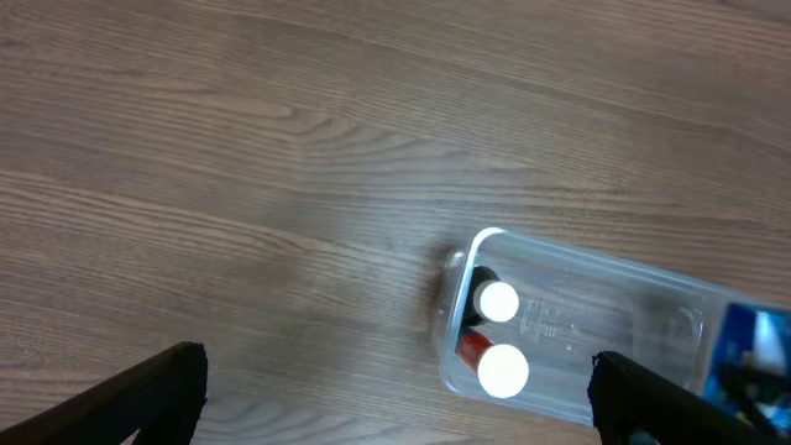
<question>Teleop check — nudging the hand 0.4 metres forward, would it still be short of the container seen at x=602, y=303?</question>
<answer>nope</answer>
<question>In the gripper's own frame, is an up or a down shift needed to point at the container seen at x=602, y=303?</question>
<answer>down</answer>
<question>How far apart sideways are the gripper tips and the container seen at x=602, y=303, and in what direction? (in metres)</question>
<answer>right by 0.219 metres</answer>
